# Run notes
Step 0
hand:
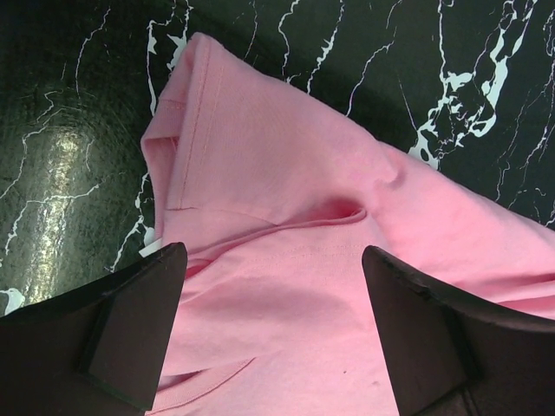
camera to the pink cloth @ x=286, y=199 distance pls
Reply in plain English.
The distance from the camera to the pink cloth @ x=286, y=199 comes out to 18.9 cm.
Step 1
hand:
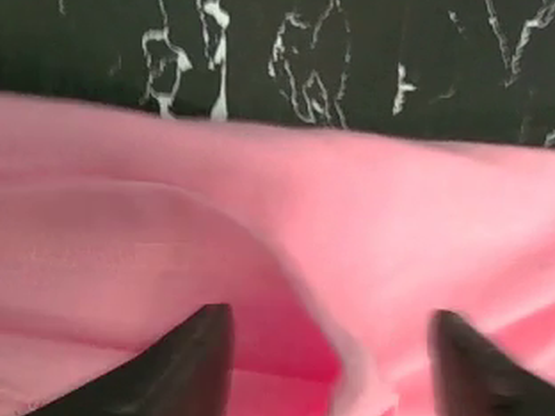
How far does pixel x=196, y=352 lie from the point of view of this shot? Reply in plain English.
From where the picture was taken, pixel x=196, y=352 is about 11.5 cm away.
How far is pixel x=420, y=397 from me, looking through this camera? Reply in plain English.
Pixel x=420, y=397 appears at a camera distance of 21.9 cm.
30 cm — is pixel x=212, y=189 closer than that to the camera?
Yes.
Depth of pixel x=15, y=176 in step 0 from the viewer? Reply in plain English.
The camera is separated from pixel x=15, y=176 in step 0 by 15.5 cm.
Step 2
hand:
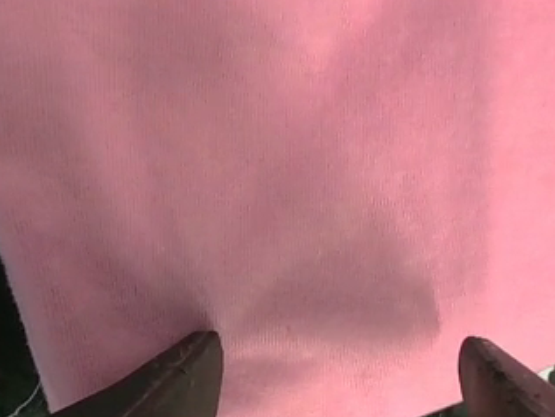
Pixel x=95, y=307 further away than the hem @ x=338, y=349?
No.
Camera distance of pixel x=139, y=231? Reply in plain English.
From where the picture was taken, pixel x=139, y=231 is about 13.0 cm away.
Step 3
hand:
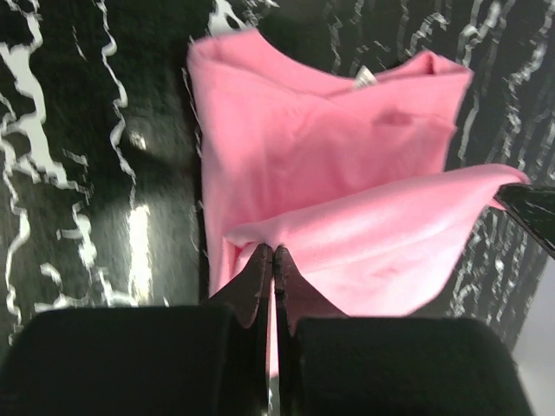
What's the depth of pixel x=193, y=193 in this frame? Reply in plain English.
Looking through the camera, pixel x=193, y=193 is about 20.5 cm away.
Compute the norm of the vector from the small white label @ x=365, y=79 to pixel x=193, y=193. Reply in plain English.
From the small white label @ x=365, y=79 to pixel x=193, y=193 it is 14.7 cm.
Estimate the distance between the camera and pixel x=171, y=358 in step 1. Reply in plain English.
Measured from the camera, pixel x=171, y=358 in step 1 is 11.1 cm away.
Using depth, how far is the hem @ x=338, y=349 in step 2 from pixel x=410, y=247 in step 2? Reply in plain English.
The straight-line distance between the hem @ x=338, y=349 in step 2 and pixel x=410, y=247 in step 2 is 2.8 cm.
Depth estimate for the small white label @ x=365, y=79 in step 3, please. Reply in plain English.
Seen from the camera, the small white label @ x=365, y=79 in step 3 lies at a depth of 24.2 cm.
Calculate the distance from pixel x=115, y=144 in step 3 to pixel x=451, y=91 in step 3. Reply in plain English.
Straight-line distance, pixel x=115, y=144 in step 3 to pixel x=451, y=91 in step 3: 26.2 cm.
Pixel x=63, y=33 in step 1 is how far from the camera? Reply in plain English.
From where the picture was taken, pixel x=63, y=33 in step 1 is about 16.7 cm away.
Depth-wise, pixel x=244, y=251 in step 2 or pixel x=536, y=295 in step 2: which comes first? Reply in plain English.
Pixel x=244, y=251 in step 2 and pixel x=536, y=295 in step 2 differ in depth, and the closer of them is pixel x=244, y=251 in step 2.
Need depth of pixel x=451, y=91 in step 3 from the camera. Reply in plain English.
Pixel x=451, y=91 in step 3 has a depth from the camera of 28.1 cm.
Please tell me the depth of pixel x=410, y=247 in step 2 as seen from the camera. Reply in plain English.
Looking through the camera, pixel x=410, y=247 in step 2 is about 14.8 cm away.
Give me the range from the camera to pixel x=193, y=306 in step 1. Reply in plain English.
Pixel x=193, y=306 in step 1 is at a depth of 17.4 cm.
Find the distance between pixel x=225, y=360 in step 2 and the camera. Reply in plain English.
The camera depth at pixel x=225, y=360 in step 2 is 14.6 cm.
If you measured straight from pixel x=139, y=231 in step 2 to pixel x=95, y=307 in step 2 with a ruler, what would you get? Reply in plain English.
The distance of pixel x=139, y=231 in step 2 from pixel x=95, y=307 in step 2 is about 1.7 cm.
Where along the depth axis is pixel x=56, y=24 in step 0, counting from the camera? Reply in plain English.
As far as I can tell, pixel x=56, y=24 in step 0 is 14.4 cm from the camera.
